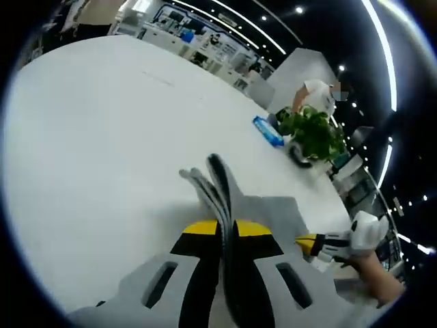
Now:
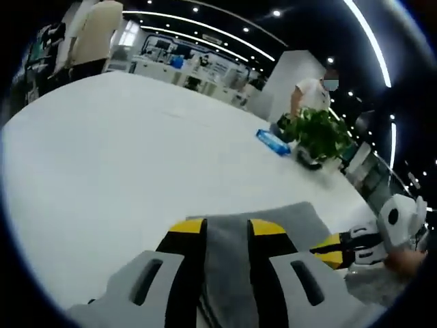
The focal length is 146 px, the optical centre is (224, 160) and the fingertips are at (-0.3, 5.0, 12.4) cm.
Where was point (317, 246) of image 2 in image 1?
[295, 237]
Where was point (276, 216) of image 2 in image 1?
[260, 204]
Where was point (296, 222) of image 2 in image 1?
[278, 214]
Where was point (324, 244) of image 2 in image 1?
[301, 237]
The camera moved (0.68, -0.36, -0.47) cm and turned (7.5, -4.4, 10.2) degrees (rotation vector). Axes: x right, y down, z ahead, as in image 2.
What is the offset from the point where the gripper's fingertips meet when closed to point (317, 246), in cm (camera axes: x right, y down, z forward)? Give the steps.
In image 1: (295, 237)
Lens distortion: too large to triangulate
Depth ~ 14.8 cm
Right of the camera ~ 13.4 cm
Down from the camera ~ 12.3 cm
From the fingertips = (right, down, depth) - fingertips = (13.4, 12.3, 14.8) - (-0.3, 5.0, 12.4) = (13.7, 7.3, 2.4) cm
Between the fingers? no
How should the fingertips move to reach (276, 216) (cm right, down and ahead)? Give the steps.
In image 1: (260, 204)
Lens distortion: small
With the camera's turn undone = (260, 204) rotated by (-7.5, 4.4, -10.2) degrees = (284, 218)
Parallax in x = 284 - 276 = 8 px, too small to triangulate
Depth ~ 27.0 cm
Right of the camera ~ 10.9 cm
Down from the camera ~ 11.5 cm
From the fingertips = (right, down, depth) - fingertips = (10.9, 11.5, 27.0) - (-0.3, 5.0, 12.4) = (11.2, 6.5, 14.6) cm
Between the fingers? no
